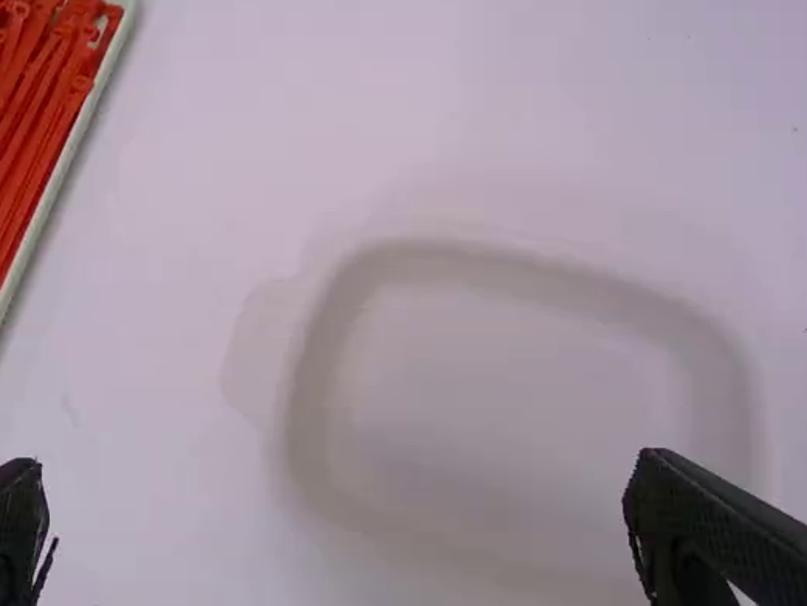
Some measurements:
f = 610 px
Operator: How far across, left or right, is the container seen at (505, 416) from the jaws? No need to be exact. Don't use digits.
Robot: right by seventy-five millimetres
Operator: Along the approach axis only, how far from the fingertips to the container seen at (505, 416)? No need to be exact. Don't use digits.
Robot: one hundred forty-six millimetres
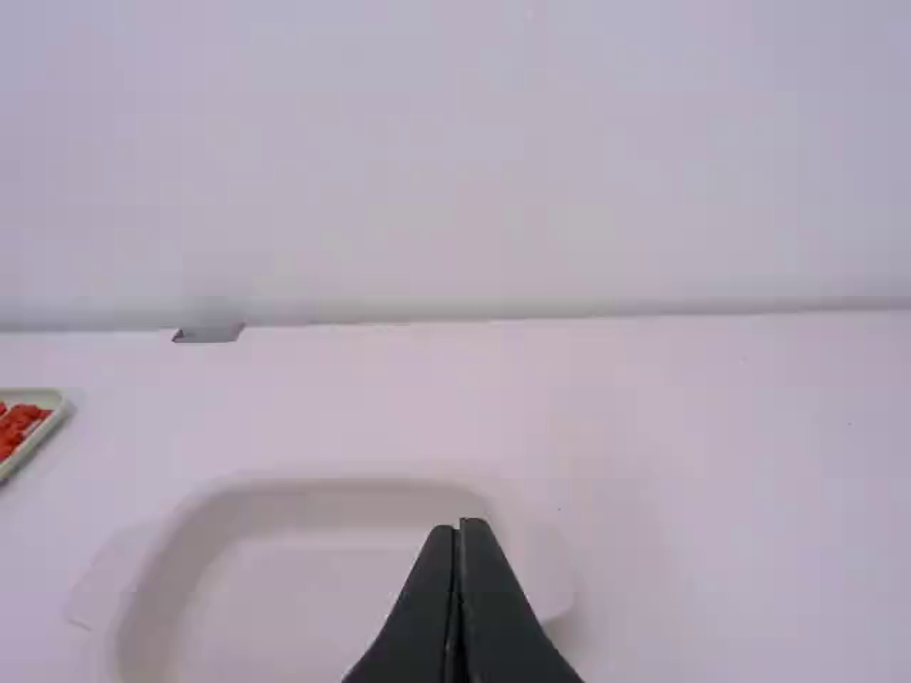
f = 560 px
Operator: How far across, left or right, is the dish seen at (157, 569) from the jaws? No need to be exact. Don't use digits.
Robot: left by one hundred fifty-four millimetres
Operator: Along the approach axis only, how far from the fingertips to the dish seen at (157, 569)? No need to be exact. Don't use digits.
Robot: one hundred thirty-three millimetres
